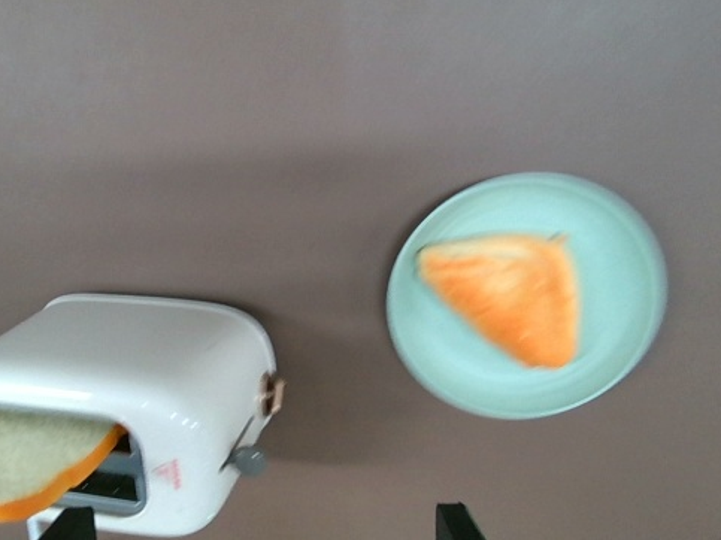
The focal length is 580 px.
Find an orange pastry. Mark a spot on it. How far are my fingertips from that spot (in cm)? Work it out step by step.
Where the fingertips would meet: at (271, 500), depth ≈ 15.5 cm
Orange pastry: at (511, 294), depth ≈ 41.9 cm
Forward = object depth − fingertip depth = 41.9 − 15.5 = 26.4 cm
Right of the fingertips ≈ 15.8 cm
Down from the fingertips ≈ -5.9 cm
Total distance = √(forward² + right² + down²) = √(26.4² + 15.8² + (-5.9)²) = 31.3 cm
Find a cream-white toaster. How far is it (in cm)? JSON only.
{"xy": [123, 376], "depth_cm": 39.7}
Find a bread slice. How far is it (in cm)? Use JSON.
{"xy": [11, 464], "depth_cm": 37.3}
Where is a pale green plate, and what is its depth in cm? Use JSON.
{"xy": [615, 348], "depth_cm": 45.0}
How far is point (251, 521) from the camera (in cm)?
60.5
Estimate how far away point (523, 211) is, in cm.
43.1
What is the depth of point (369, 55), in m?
0.420
